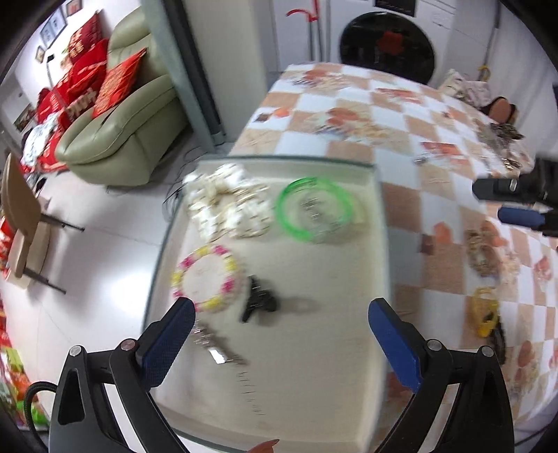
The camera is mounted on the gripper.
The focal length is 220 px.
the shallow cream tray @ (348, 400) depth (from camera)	5.7 inches
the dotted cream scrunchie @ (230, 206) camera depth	8.3 inches
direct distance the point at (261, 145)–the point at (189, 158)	39.5 inches
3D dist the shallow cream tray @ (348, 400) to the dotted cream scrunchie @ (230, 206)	8.7 inches
